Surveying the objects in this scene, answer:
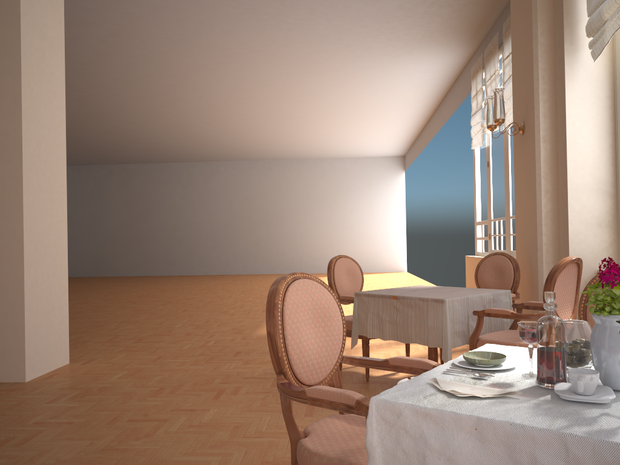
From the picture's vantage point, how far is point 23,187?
4.17 meters

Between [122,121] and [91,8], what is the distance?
20.4 ft

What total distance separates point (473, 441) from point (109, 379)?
369 centimetres

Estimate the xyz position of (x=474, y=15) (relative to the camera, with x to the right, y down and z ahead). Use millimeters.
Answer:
(2167, -2948, 7079)

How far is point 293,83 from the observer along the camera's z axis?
32.6 ft

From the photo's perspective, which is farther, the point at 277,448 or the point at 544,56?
the point at 544,56

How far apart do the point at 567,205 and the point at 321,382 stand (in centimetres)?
290

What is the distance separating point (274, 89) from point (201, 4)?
3.72 meters

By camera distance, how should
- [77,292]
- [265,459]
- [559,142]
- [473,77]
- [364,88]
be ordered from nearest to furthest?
1. [265,459]
2. [559,142]
3. [473,77]
4. [364,88]
5. [77,292]

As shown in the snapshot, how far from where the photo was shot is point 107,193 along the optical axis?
63.0ft

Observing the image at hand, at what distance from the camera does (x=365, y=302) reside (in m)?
3.76

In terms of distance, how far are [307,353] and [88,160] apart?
18384 mm

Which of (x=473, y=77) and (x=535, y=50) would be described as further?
(x=473, y=77)

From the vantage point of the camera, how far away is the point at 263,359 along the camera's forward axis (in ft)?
15.7

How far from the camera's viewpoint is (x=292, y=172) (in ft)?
61.5

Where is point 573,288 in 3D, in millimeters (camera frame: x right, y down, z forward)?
(1568, 295, 3200)

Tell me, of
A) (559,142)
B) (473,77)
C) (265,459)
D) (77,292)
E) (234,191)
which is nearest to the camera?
(265,459)

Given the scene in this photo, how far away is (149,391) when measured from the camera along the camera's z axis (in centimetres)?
382

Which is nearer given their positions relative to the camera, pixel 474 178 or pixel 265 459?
pixel 265 459

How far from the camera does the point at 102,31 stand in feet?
24.2

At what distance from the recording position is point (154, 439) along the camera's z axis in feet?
9.39

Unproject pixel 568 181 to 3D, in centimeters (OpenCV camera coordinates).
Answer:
(190, -42, 395)

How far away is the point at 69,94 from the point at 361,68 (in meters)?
5.66
